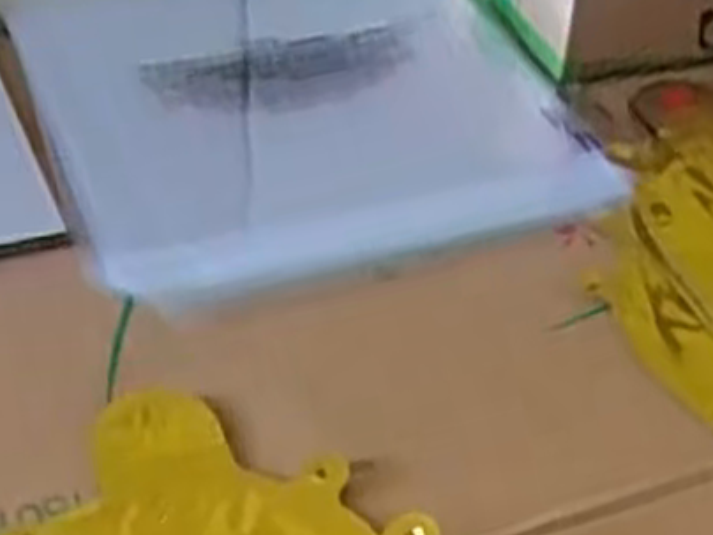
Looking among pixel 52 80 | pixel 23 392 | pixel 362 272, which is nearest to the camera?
pixel 23 392

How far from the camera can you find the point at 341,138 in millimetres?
592

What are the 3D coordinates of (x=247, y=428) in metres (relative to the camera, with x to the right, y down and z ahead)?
(-0.035, 0.052, 0.463)

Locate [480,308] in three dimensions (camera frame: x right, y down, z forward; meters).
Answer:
(0.045, 0.015, 0.512)

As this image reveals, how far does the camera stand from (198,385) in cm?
47.5

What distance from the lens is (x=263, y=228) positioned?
0.54 meters

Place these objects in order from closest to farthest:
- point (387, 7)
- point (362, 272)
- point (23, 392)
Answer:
point (23, 392), point (362, 272), point (387, 7)

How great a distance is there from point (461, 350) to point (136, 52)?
21.9cm

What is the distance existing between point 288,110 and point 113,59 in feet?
0.26

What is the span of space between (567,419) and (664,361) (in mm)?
47

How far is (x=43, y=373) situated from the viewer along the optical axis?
0.48 meters

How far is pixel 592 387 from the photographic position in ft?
1.57

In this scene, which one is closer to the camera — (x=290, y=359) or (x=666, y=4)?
(x=290, y=359)

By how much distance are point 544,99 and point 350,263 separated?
0.446ft

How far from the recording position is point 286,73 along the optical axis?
62.5 centimetres

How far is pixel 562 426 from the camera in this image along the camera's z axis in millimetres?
467

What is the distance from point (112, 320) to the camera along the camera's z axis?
19.57 inches

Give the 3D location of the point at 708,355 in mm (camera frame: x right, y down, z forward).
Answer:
(124, 31, 493)

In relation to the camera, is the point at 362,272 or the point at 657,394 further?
the point at 362,272

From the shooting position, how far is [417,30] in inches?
25.83

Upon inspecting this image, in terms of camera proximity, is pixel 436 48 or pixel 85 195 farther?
pixel 436 48

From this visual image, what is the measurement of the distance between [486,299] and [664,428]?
0.09 meters

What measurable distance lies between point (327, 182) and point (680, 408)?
176mm
